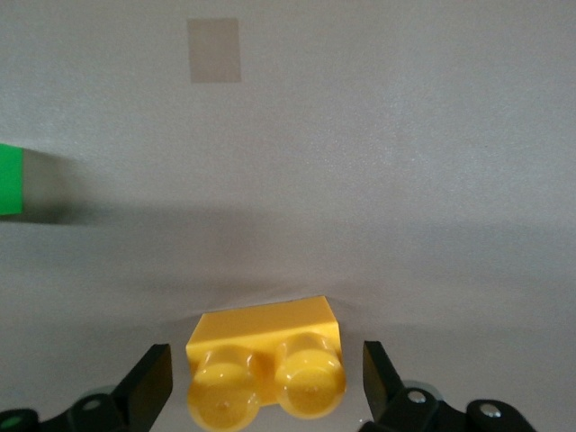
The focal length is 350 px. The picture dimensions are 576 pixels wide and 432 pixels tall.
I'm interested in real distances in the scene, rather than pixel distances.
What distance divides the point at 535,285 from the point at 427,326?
0.204 ft

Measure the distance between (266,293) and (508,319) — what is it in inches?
5.14

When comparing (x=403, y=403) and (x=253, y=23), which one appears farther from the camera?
(x=253, y=23)

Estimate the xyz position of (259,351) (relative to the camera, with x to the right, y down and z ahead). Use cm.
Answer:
(-1.3, 5.3, 14.0)

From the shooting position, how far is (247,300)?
17.5cm

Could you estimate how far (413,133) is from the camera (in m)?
0.17

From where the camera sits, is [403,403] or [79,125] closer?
[403,403]

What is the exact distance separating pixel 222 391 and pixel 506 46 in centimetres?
20.5

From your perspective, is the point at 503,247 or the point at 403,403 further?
the point at 503,247

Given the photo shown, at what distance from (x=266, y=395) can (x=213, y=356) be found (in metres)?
0.03

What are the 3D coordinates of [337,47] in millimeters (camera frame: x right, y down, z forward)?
(22, -84, 168)

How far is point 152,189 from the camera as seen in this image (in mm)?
167

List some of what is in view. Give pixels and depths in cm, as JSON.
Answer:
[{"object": "block", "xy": [265, 360], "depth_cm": 14.0}]

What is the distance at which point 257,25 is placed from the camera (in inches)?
6.48

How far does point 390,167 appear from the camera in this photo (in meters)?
0.17

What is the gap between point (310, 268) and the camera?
17.6 cm

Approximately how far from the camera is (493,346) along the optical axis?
0.611ft

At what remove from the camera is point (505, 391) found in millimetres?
189
